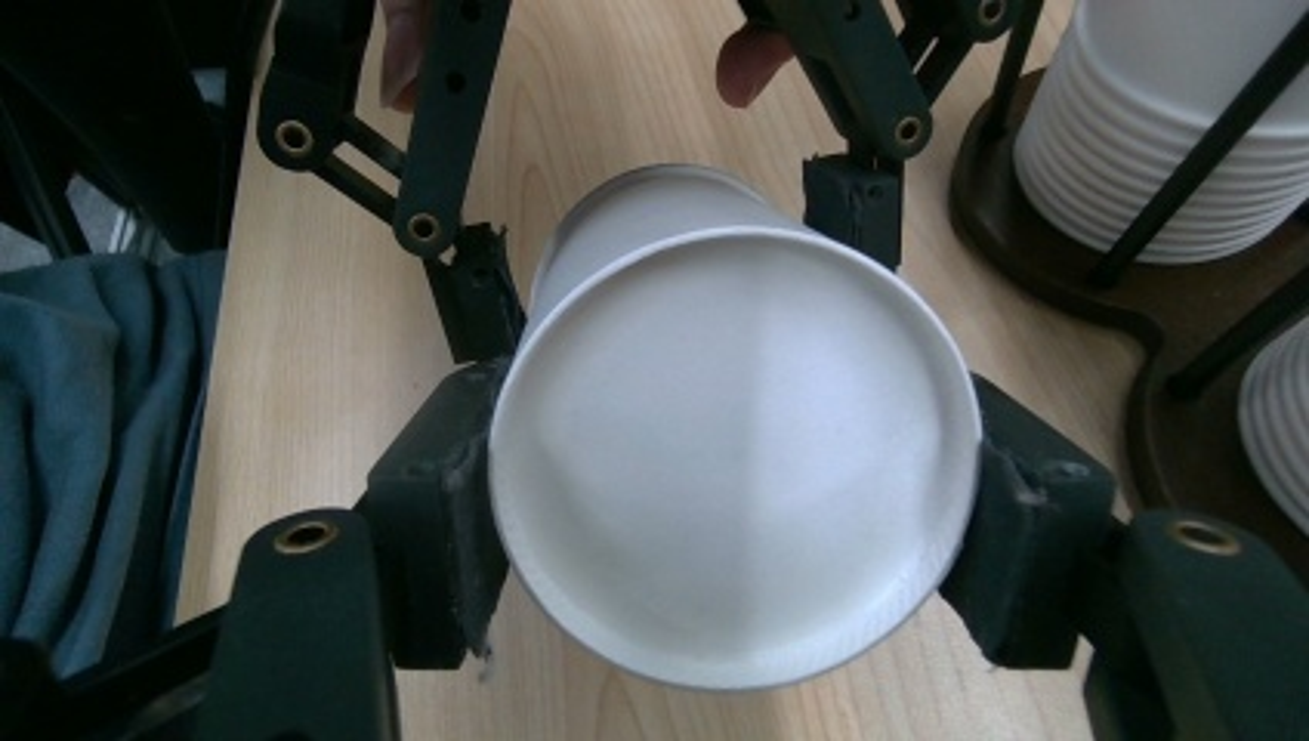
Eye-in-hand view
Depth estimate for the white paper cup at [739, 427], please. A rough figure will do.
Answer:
75 millimeters
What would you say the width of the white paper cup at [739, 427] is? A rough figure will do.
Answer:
54 millimeters
